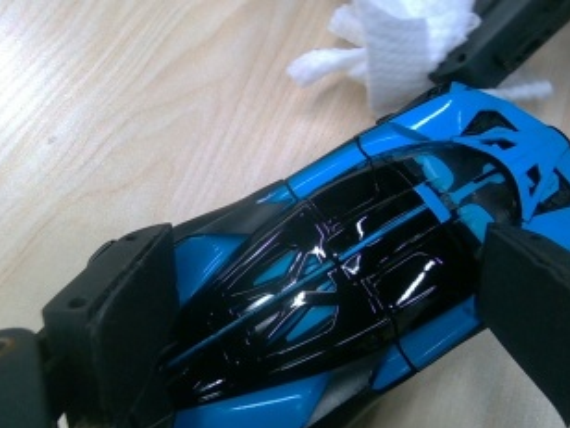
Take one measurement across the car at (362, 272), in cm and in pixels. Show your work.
Physical size: about 6.2 cm
Edges: (306, 167), (416, 373)
Size in pixels = sqrt((416 - 306)^2 + (373 - 167)^2) = 234 px
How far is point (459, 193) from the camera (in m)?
0.11
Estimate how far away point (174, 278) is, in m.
0.09
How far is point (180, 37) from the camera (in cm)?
16.9
